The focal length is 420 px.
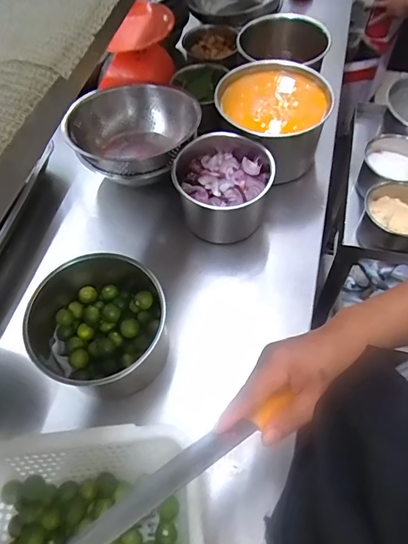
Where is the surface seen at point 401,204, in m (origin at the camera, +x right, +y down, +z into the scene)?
(0.365, -0.125, 0.769)

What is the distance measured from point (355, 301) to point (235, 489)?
2.867ft

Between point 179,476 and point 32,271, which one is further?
point 32,271

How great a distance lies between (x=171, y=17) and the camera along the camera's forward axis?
754 mm

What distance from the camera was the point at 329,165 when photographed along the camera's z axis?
2.578ft

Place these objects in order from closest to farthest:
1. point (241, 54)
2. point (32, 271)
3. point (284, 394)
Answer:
point (284, 394) → point (32, 271) → point (241, 54)

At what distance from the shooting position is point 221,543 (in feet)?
1.599

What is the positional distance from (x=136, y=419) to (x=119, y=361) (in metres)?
0.093

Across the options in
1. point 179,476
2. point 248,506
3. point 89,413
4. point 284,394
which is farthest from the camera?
point 89,413

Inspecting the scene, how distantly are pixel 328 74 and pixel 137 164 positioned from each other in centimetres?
91.2

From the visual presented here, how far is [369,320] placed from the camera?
386mm

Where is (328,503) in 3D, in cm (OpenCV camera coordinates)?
(8.3, 15.3, 27.6)

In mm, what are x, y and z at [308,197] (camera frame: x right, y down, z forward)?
(192, -137, 763)

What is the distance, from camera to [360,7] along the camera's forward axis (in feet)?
5.901

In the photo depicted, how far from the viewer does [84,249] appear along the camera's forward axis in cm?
70.7

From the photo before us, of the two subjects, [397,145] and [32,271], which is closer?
[32,271]

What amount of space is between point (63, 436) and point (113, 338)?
152mm

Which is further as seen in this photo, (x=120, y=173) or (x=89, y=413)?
(x=120, y=173)

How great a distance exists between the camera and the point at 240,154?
695mm

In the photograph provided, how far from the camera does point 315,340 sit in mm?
374

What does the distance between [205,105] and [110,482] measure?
0.600 metres

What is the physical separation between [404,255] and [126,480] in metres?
0.577

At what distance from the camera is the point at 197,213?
67.5 centimetres
